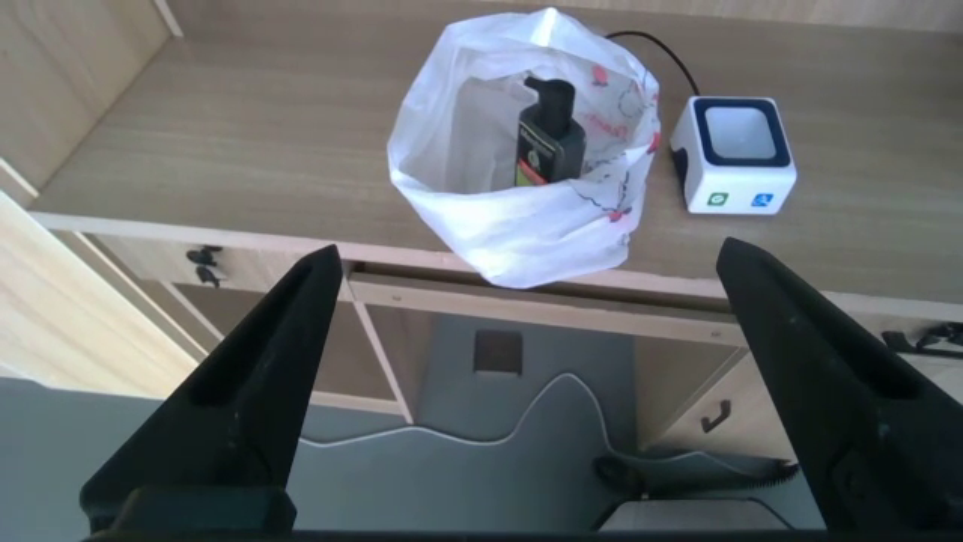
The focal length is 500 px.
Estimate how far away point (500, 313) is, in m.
0.61
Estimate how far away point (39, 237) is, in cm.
56.8
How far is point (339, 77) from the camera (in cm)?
64.6
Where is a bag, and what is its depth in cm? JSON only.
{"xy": [536, 234], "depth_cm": 41.9}
